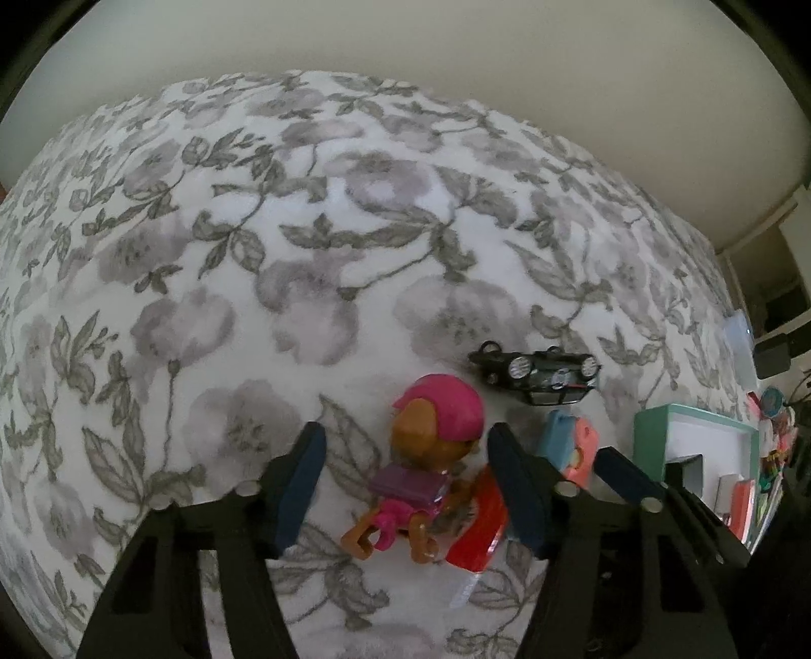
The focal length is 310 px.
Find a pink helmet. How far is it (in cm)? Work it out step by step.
Position in the image: (457, 403)
Opposite edges: (413, 384), (482, 431)
Size in pixels = sqrt((482 - 413)**2 + (431 - 384)**2) = 83 px
Actual size ~ 3.4 cm
Distance from the camera = focal length * actual size / size in pixels = 310 * 3.4 / 83 = 12.7 cm
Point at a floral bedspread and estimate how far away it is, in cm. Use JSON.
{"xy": [229, 261], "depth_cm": 15.3}
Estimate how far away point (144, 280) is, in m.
0.139
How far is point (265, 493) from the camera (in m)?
0.069
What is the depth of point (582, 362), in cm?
13.8
